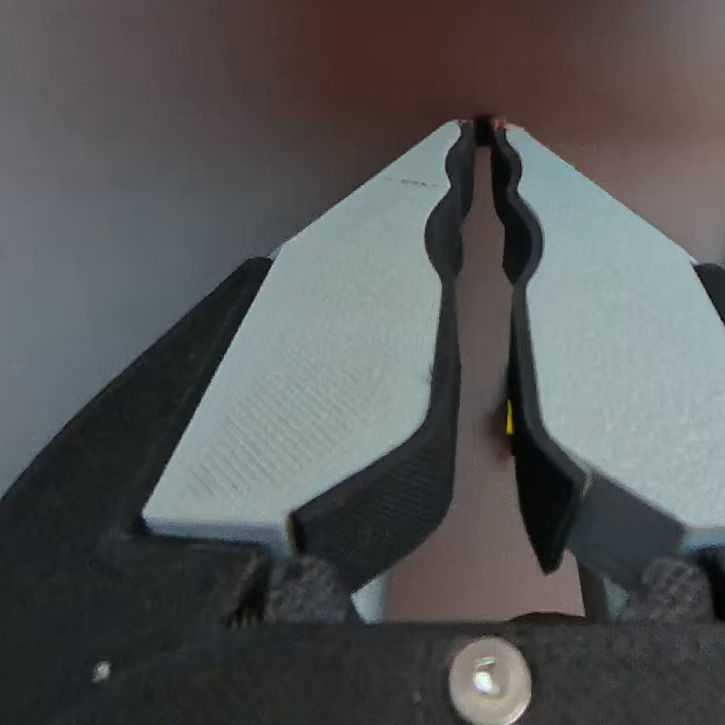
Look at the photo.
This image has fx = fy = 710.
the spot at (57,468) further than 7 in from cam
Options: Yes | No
No
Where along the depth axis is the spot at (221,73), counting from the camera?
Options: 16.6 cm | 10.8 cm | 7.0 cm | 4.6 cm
16.6 cm
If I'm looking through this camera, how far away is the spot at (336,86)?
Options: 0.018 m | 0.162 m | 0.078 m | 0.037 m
0.162 m
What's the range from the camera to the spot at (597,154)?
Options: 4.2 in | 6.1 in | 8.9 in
6.1 in
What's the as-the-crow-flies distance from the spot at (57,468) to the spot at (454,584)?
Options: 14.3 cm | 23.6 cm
14.3 cm
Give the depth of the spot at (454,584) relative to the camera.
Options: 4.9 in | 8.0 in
8.0 in
